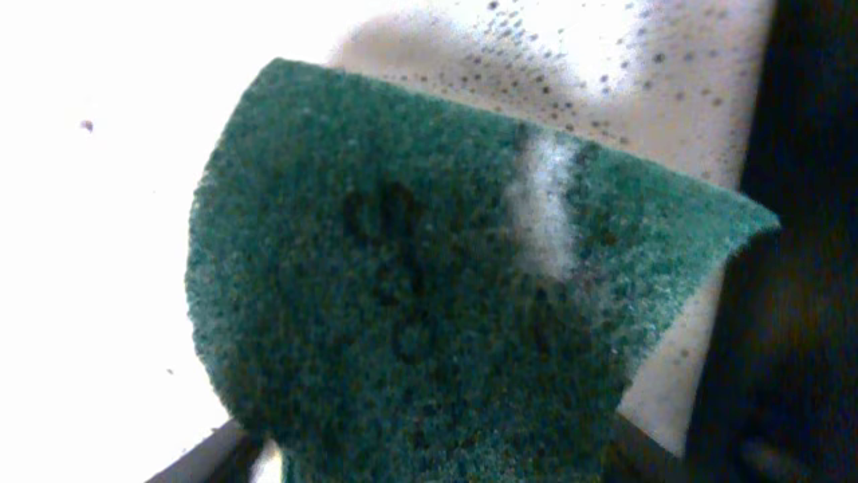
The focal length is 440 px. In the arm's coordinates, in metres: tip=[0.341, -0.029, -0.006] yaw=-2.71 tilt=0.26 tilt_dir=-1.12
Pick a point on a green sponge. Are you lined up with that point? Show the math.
Green sponge: at (443, 309)
Where the gripper would land: (425, 390)
Offset right in the picture ≈ 0.003 m
Offset up in the picture ≈ 0.028 m
Picture right, in the arm's axes = (cos(yaw), sin(yaw)) = (cos(-2.71), sin(-2.71)) = (-0.908, -0.418)
Picture up, in the arm's axes = (-sin(yaw), cos(yaw)) = (0.418, -0.908)
Move = offset right * picture right + offset up * picture up = 0.003 * (-0.908, -0.418) + 0.028 * (0.418, -0.908) = (0.009, -0.027) m
Target = tip + move = (0.341, -0.029) + (0.009, -0.027) = (0.350, -0.056) m
Length of the move = sqrt(0.009^2 + (-0.027)^2) = 0.028 m
Lined up (within 0.02 m)? 0.028 >= 0.02, so no
